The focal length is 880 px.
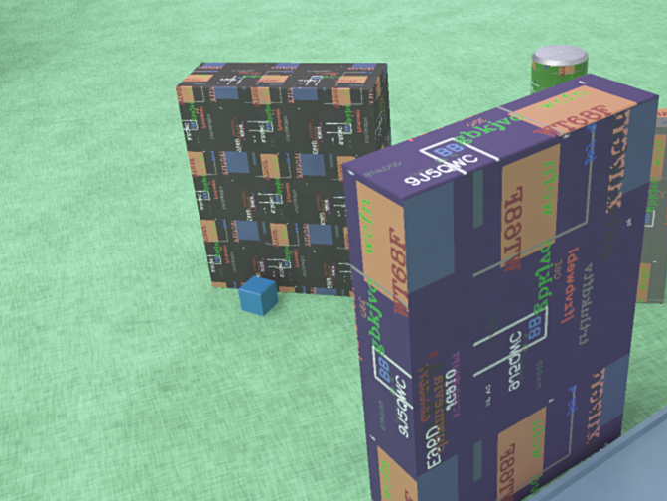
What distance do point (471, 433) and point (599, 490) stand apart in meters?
0.131

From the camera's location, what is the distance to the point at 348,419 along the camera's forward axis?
707 mm

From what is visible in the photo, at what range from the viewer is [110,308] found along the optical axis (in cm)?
87.5

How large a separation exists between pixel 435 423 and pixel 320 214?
326 millimetres

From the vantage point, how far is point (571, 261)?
54.0 cm

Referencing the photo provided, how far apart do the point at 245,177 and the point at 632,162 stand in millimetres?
384

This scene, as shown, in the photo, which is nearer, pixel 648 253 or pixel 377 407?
pixel 377 407

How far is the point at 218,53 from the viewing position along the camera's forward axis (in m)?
1.536

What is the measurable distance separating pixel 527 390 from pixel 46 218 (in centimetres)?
68.8

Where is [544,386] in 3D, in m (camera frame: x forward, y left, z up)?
(0.578, -0.139, -0.089)

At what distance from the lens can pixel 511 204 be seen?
0.487 meters

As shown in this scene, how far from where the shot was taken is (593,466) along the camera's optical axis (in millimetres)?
632

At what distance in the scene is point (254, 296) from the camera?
83.1 cm

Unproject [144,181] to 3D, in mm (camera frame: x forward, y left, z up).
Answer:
(1118, 240, 88)

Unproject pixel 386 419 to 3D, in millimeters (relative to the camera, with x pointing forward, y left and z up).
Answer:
(545, -33, -105)

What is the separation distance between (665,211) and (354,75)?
11.54 inches

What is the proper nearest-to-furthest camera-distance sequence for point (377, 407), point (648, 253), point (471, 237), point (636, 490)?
point (471, 237) → point (377, 407) → point (636, 490) → point (648, 253)

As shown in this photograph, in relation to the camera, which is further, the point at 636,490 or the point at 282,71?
the point at 282,71

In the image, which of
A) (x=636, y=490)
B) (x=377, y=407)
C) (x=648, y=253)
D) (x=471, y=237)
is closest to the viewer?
(x=471, y=237)

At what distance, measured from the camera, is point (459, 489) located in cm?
57.0

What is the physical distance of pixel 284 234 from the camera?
835mm

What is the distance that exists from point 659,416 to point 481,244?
0.276m
